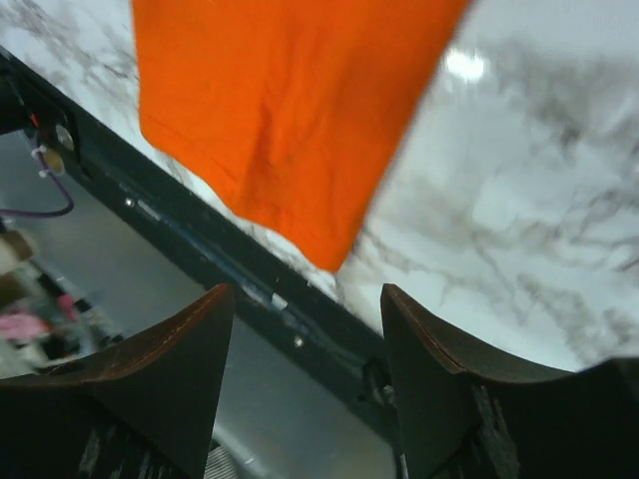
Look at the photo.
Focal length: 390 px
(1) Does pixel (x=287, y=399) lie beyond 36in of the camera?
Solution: No.
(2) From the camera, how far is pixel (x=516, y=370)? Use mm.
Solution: Roughly 69mm.
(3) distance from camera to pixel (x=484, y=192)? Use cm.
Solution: Roughly 19.1cm.
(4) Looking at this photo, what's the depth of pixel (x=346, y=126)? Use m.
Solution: Roughly 0.207m.
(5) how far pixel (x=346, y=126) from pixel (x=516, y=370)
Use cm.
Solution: Roughly 16.3cm.
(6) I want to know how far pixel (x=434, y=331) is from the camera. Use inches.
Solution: Roughly 3.8in.
